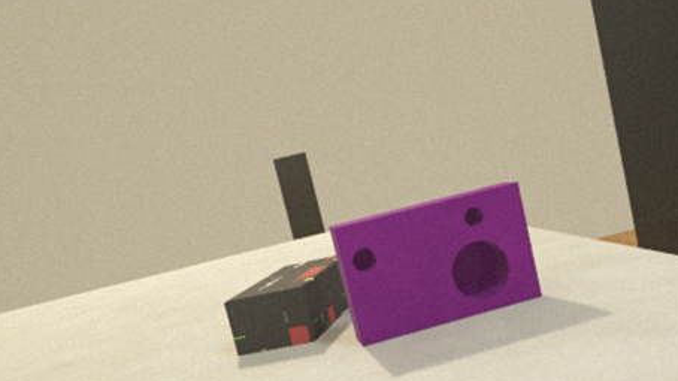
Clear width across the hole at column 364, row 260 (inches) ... 0.6
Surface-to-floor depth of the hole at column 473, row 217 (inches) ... 0.4
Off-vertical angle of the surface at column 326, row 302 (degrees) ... 0
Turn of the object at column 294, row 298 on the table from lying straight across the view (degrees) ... 75
